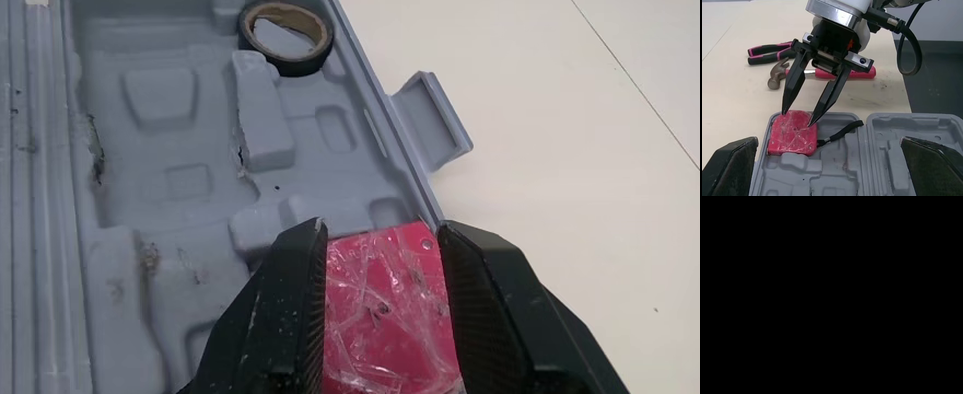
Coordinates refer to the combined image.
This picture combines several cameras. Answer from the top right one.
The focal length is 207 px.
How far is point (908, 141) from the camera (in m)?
0.095
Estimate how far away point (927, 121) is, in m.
0.256
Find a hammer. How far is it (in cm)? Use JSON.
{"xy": [778, 76], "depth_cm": 35.0}
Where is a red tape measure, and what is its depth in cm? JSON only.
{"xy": [793, 134], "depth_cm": 25.4}
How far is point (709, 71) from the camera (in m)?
0.399
